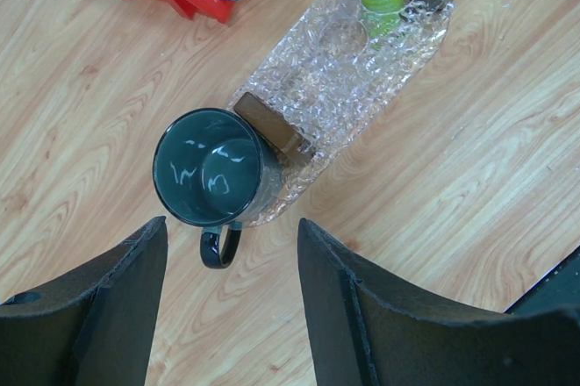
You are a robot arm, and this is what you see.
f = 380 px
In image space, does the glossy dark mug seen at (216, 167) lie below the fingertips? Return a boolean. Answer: false
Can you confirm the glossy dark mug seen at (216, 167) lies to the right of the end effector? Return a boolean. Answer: false
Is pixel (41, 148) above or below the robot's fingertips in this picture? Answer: above
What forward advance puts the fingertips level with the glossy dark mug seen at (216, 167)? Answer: roughly 16.0 cm
